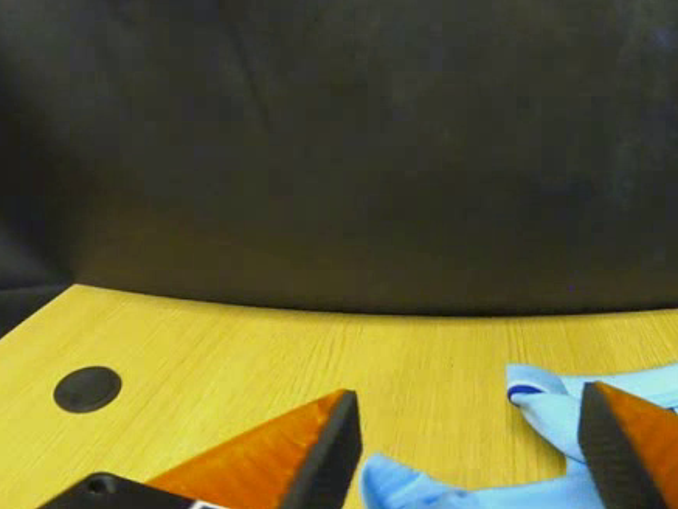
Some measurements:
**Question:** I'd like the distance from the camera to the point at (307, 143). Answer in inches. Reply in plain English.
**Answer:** The point at (307, 143) appears at a camera distance of 11.2 in.

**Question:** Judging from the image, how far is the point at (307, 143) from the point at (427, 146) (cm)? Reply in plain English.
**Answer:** The 3D distance between the point at (307, 143) and the point at (427, 146) comes to 7.0 cm.

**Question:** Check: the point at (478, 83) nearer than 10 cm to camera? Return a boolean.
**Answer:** False

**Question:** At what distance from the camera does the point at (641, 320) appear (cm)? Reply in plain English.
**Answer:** Looking through the camera, the point at (641, 320) is about 29.4 cm away.

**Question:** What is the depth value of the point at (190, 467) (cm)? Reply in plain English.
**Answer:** The point at (190, 467) sits 10.6 cm from the camera.

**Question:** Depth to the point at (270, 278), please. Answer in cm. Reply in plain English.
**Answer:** The distance between the lens and the point at (270, 278) is 35.1 cm.

